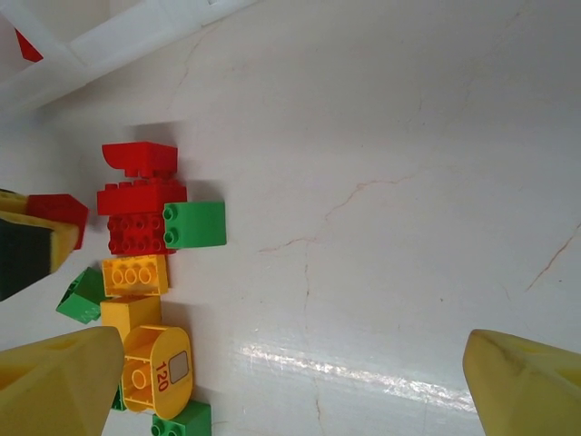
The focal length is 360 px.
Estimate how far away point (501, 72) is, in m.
0.182
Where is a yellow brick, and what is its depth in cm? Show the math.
Location: (128, 312)
Edge pixels: (102, 318), (160, 318)
Size in the image = 160 - 102 = 58 px
True size ~ 4.3 cm
Distance from the camera = focal length * true size / size in the image = 360 * 4.3 / 58 = 26.7 cm
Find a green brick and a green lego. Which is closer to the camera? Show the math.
Green brick: pixel (83, 297), depth ~ 29.3 cm
Green lego: pixel (194, 222), depth ~ 24.2 cm
Comparison: 24.2 < 29.3
Closer: green lego
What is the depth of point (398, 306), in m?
0.207
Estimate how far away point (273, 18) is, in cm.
23.8
